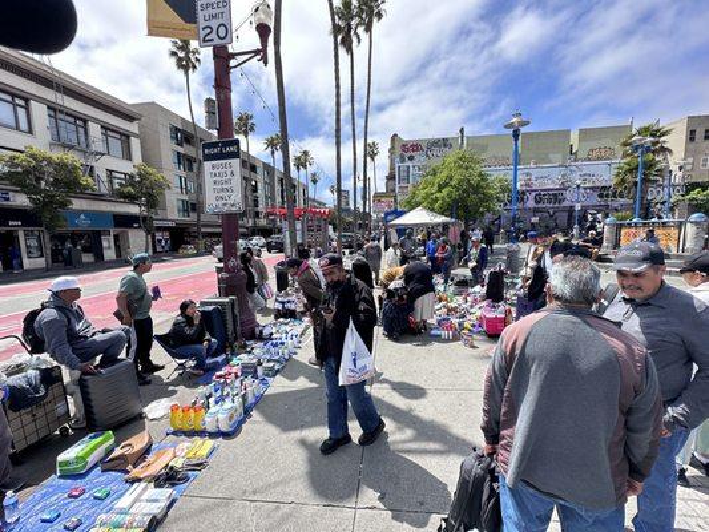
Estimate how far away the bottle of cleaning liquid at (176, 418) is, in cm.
377.0
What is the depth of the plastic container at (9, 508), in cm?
269.7
